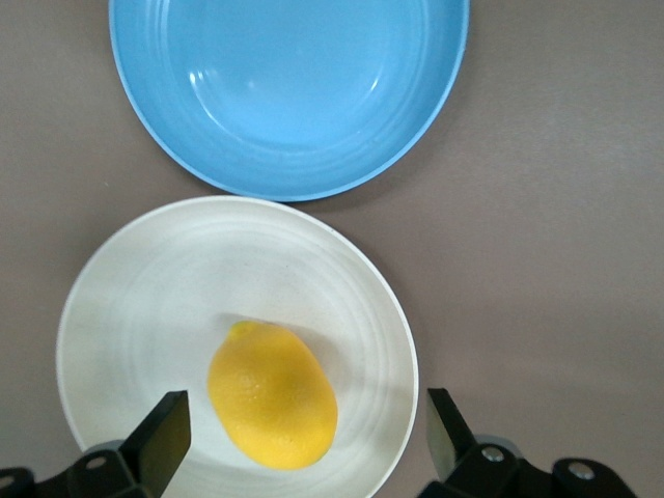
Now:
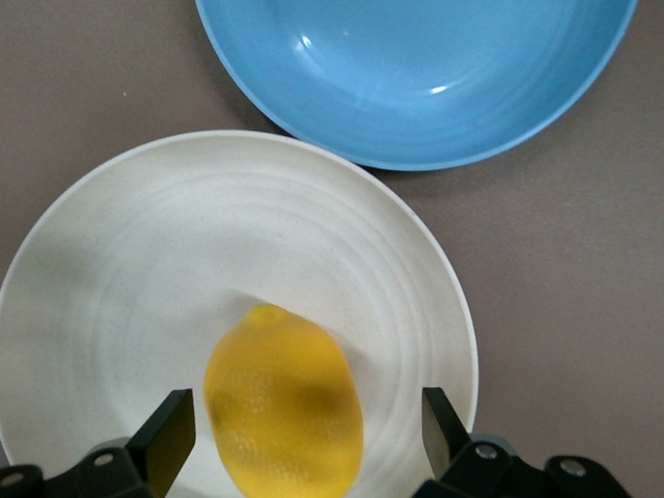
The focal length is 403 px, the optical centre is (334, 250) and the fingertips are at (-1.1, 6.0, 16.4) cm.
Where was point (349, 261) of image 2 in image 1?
[303, 272]
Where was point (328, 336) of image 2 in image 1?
[292, 335]
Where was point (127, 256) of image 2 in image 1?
[139, 306]
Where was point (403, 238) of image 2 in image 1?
[333, 247]
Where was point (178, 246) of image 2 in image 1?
[174, 289]
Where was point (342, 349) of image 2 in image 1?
[310, 341]
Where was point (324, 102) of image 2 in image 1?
[253, 155]
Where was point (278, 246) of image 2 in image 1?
[246, 272]
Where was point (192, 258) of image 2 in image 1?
[186, 296]
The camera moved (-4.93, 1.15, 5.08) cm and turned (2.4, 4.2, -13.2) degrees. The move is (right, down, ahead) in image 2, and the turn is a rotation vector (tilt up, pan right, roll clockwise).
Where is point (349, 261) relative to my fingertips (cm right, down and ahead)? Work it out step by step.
Same point in image 1: (303, 272)
Lens distortion: small
Corrected for the turn = (303, 272) rotated by (-2.4, -4.2, 13.2) degrees = (267, 278)
Shift in x = 267 - 349 = -82 px
Pixels from centre = 267 - 334 = -67 px
Depth = (focal length · move right - pixels from centre · move ahead) / shift = (403 · (-4.93) - (-67) · 5.08) / (-82) = (-1986.79 - (-340.36)) / (-82) = -1646.43 / (-82) = 20.1 cm
Right of the camera = (x - centre x) · depth / focal length = (349 - 334) · 20.1 / 403 = 0.7 cm
Down from the camera = (y - centre y) · depth / focal length = (261 - 250) · 20.1 / 403 = 0.5 cm
Offset = (right, down, depth) - fingertips = (0.7, 0.5, 20.1) - (-1.1, 6.0, 16.4) = (1.8, -5.5, 3.7) cm
Would the fingertips close on that exact spot? no
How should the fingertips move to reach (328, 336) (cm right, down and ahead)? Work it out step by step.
Same point in image 1: (292, 335)
Lens distortion: small
Corrected for the turn = (292, 335) rotated by (-2.4, -4.2, 13.2) degrees = (241, 338)
Shift in x = 241 - 328 = -87 px
Pixels from centre = 241 - 334 = -93 px
Depth = (focal length · move right - pixels from centre · move ahead) / shift = (403 · (-4.93) - (-93) · 5.08) / (-87) = (-1986.79 - (-472.44)) / (-87) = -1514.35 / (-87) = 17.4 cm
Right of the camera = (x - centre x) · depth / focal length = (328 - 334) · 17.4 / 403 = -0.3 cm
Down from the camera = (y - centre y) · depth / focal length = (336 - 250) · 17.4 / 403 = 3.7 cm
Offset = (right, down, depth) - fingertips = (-0.3, 3.7, 17.4) - (-1.1, 6.0, 16.4) = (0.8, -2.3, 1.0) cm
Would the fingertips close on that exact spot? no
